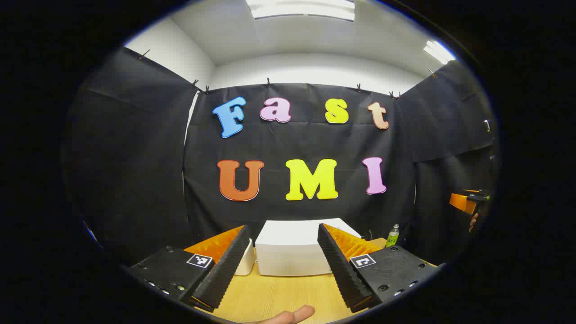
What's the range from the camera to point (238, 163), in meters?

roughly 0.896 meters

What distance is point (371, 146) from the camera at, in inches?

roughly 35.6 inches

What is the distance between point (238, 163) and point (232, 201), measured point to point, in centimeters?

roughly 28.3 centimeters

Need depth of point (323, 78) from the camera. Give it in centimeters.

roughly 108.4 centimeters

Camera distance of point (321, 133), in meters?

roughly 0.936 meters

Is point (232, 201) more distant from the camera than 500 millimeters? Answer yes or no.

yes

